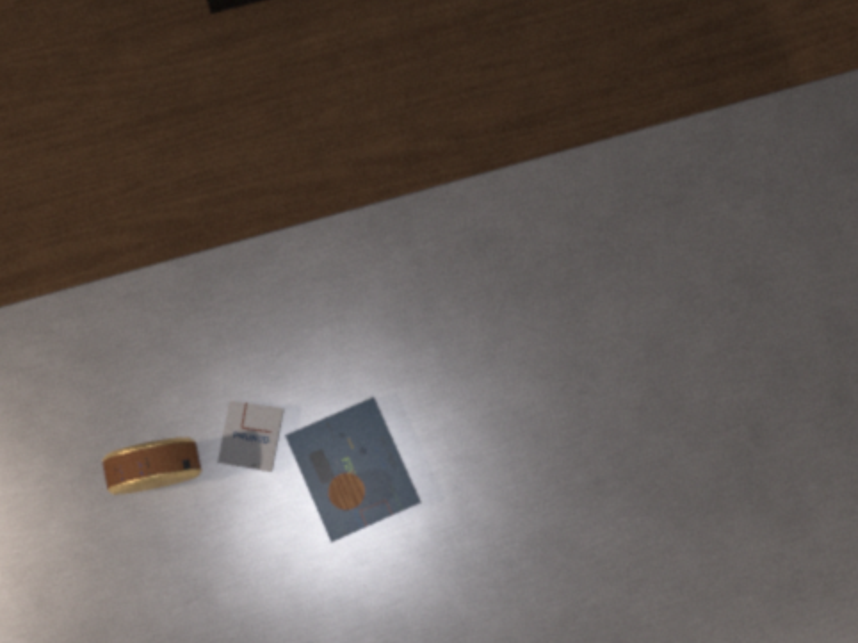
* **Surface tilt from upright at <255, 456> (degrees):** 73
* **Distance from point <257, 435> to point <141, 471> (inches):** 5
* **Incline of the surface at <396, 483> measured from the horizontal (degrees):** 0
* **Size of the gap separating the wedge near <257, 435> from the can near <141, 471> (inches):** 1
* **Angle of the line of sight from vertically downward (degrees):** 14
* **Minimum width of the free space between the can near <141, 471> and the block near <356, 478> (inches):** 3
